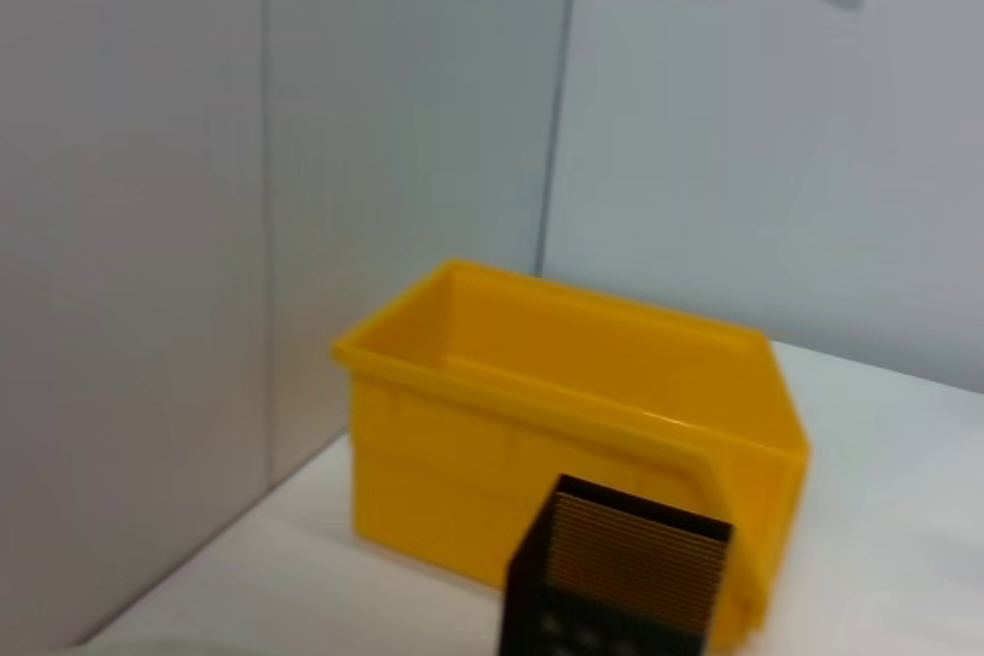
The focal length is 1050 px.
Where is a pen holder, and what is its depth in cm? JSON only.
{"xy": [615, 620], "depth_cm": 36.7}
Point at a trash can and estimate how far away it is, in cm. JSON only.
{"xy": [570, 413], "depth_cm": 46.4}
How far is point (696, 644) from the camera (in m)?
0.36
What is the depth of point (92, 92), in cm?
40.9
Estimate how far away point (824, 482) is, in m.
0.65
